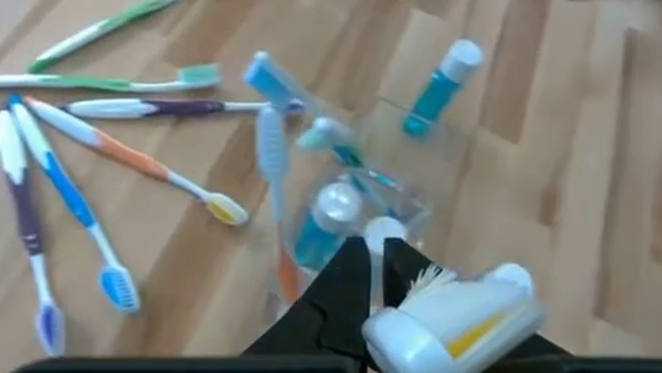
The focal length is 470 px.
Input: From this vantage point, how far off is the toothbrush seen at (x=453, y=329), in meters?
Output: 0.065m
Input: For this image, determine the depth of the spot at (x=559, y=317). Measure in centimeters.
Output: 39.0cm
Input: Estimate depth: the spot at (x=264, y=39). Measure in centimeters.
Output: 44.8cm
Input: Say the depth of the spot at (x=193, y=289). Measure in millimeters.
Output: 332mm
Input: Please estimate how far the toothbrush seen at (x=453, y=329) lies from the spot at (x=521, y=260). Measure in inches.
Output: 14.8in
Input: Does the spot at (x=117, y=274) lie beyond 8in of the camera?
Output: yes
